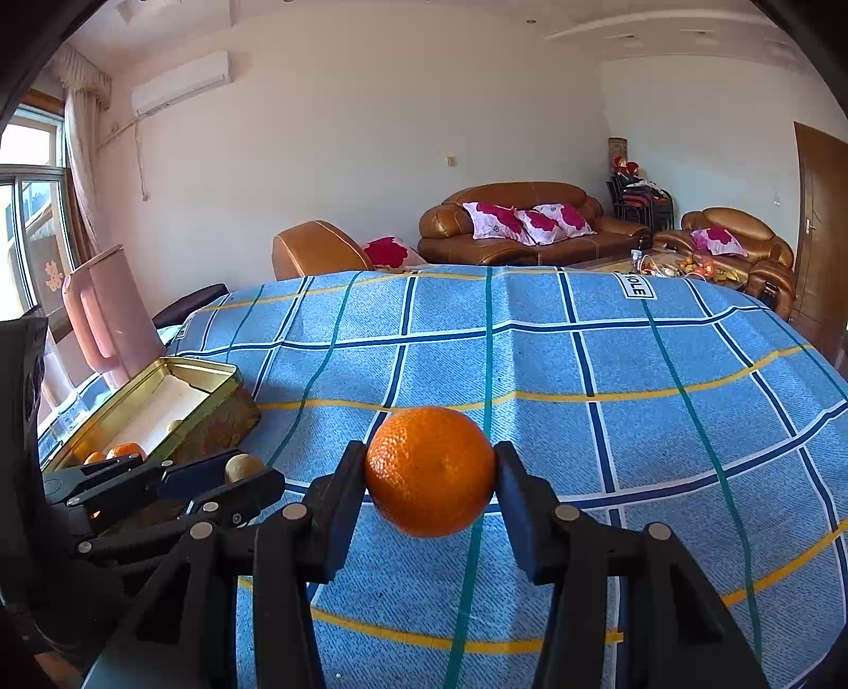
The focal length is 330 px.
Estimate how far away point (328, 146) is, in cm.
196.9
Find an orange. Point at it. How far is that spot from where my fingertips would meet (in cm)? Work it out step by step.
Where the fingertips would meet: pixel (430, 454), depth ≈ 12.9 cm
Orange: pixel (431, 460), depth ≈ 9.8 cm
Ahead = object depth - fingertip depth = 9.8 - 12.9 = -3.1 cm
Right of the fingertips ≈ 0.0 cm
Down from the fingertips ≈ -0.7 cm
Distance = √(ahead² + right² + down²) = √((-3.1)² + 0.0² + (-0.7)²) = 3.2 cm
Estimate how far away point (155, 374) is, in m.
0.30
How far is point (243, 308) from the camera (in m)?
0.39
